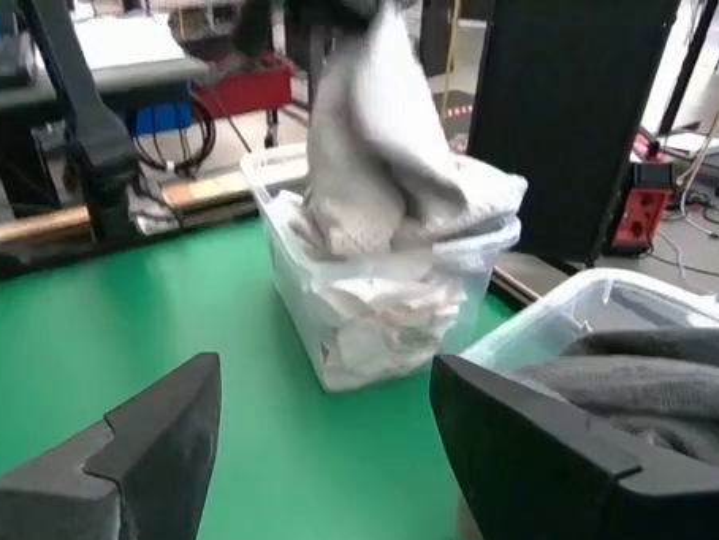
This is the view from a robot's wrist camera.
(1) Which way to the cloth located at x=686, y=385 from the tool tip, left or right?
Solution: right
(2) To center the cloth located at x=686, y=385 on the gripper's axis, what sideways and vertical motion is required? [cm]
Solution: 17.8 to the right; 7.2 down
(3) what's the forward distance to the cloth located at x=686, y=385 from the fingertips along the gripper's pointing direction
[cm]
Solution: 11.3
